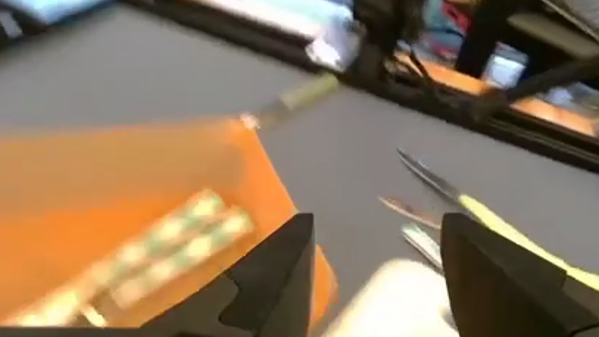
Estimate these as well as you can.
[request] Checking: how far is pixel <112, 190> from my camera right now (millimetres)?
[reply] about 395 mm
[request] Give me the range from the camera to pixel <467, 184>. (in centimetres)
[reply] about 51.6 cm
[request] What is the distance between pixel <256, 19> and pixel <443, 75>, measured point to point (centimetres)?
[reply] about 29.6 cm
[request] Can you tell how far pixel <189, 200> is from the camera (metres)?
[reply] about 0.415 m
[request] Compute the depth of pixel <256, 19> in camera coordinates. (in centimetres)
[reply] about 70.6 cm
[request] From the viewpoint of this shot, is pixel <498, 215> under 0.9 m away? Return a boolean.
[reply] true
